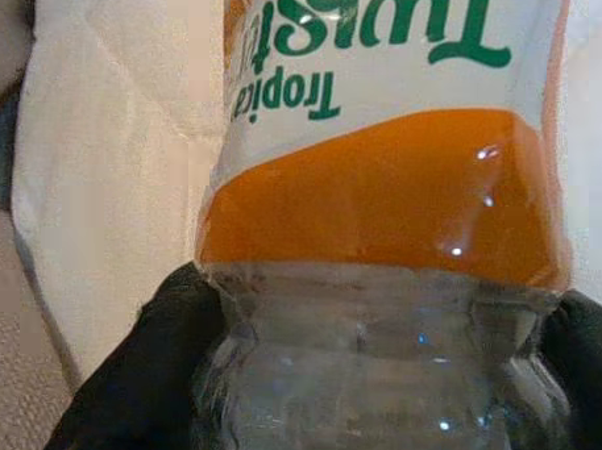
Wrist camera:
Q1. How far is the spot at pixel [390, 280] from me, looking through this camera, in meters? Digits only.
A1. 0.063

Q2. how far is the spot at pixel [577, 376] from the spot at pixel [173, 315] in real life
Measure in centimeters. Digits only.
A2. 5.3

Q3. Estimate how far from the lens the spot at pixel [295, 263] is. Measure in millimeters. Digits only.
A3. 66

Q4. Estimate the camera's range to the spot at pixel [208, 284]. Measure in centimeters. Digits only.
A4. 7.6

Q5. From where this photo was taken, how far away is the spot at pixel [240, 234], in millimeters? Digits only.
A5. 70

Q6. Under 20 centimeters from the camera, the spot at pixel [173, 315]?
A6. yes

